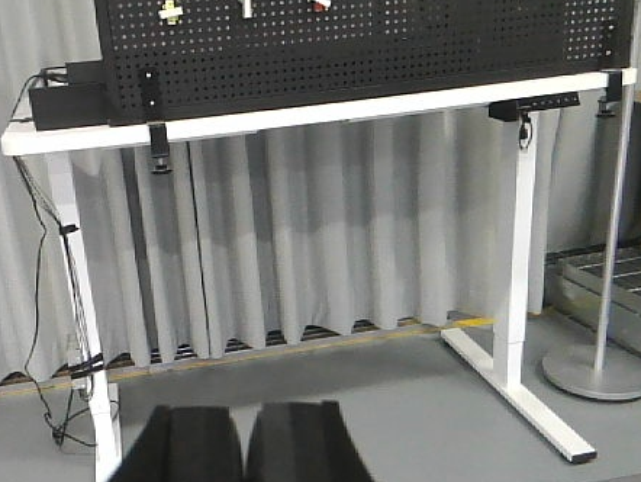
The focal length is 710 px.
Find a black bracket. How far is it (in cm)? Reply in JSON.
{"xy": [152, 106], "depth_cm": 121.4}
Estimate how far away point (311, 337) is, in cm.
222.5
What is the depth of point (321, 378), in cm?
203.7
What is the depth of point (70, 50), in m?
1.82
